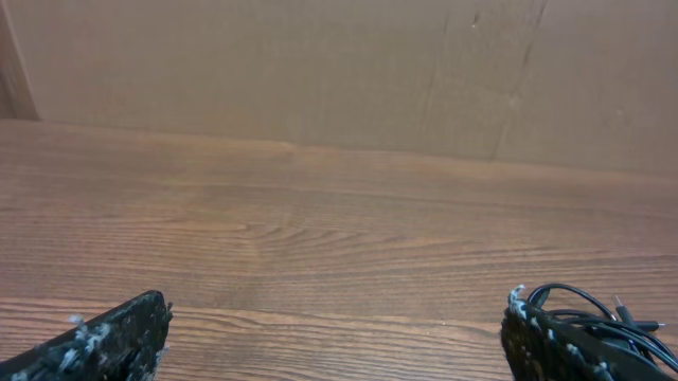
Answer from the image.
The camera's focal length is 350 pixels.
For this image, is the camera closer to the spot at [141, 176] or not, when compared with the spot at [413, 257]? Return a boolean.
false

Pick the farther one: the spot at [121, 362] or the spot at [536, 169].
spot at [536, 169]

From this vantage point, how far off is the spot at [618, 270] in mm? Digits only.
391

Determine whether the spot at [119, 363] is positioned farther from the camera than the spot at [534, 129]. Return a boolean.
false

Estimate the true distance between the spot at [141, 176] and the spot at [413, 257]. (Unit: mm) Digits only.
383

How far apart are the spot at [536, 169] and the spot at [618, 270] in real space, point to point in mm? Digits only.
264

